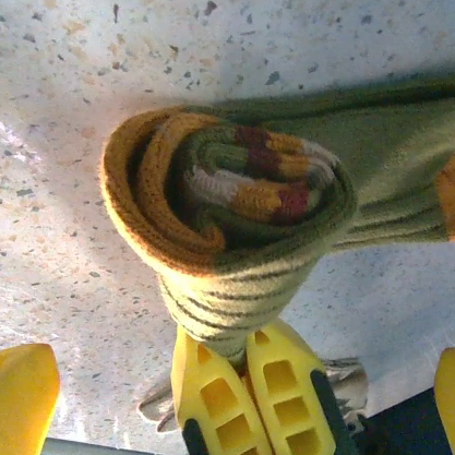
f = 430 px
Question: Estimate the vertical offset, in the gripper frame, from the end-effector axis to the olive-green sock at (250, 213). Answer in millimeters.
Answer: up by 28mm

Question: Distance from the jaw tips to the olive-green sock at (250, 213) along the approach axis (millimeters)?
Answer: 20mm

